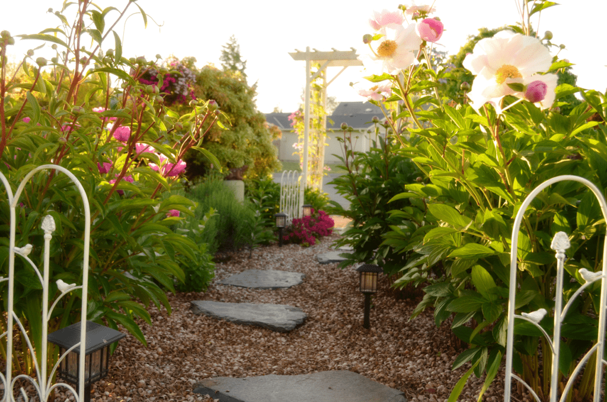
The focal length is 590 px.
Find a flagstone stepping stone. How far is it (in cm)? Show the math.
Location: (253, 315)
Edge pixels: (190, 306), (304, 319)
Span in pixels = √((304 − 190)² + (319 − 306)²) = 115 px
Actual span ≈ 57.5 cm
Depth = focal length × actual span ÷ span in pixels = 590 × 57.5 ÷ 115 = 295.0 cm
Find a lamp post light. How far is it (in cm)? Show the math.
Location: (369, 286)
Edge pixels: (366, 328), (370, 264)
Span in pixels = √((370 − 366)² + (328 − 264)²) = 64 px
Actual span ≈ 30.9 cm
Depth = focal length × actual span ÷ span in pixels = 590 × 30.9 ÷ 64 = 284.9 cm
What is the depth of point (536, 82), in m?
1.440
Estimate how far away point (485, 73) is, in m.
1.465
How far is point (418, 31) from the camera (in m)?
1.731
